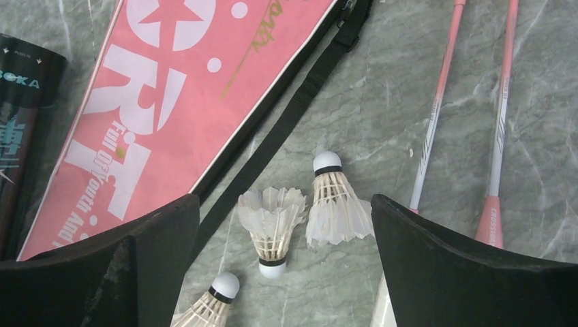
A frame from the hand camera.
From the camera's view, which side of the white feather shuttlecock at (225, 289) should I push, left or right, to slide it away from the black strap at (345, 39)?
Answer: right
Suppose a robot labels objects in order along a horizontal pass, and the black strap at (345, 39) gets a later label than the white feather shuttlecock at (225, 289). Did it start at the left or right?
Answer: left
